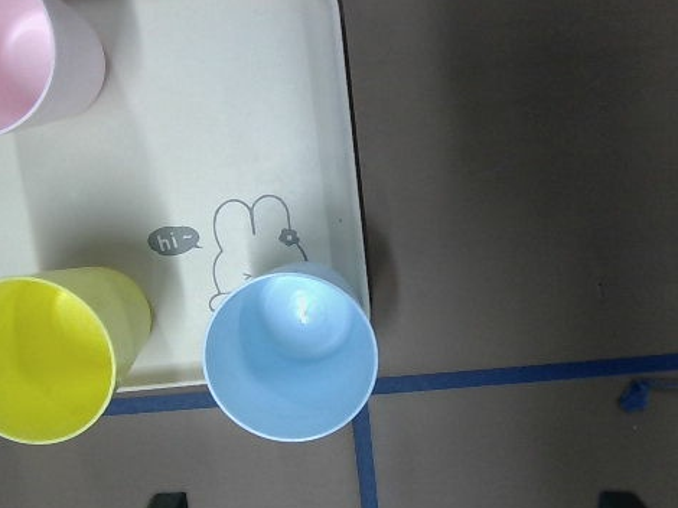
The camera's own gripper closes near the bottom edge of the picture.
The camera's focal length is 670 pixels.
From fingertips to the cream bear-print tray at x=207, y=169, what's the distance?
[A] 0.234 meters [B] 0.447 meters [C] 0.855 meters [D] 1.635 meters
A

Advance the TCP 0.4 meters along its approach direction: would it remain short of the pale blue plastic cup at x=290, y=352?
[A] Yes [B] No
B

What lateral offset do the fingertips have to make up to be aligned with the pale blue plastic cup at x=290, y=352?
[A] right: 0.043 meters [B] left: 0.043 meters
B

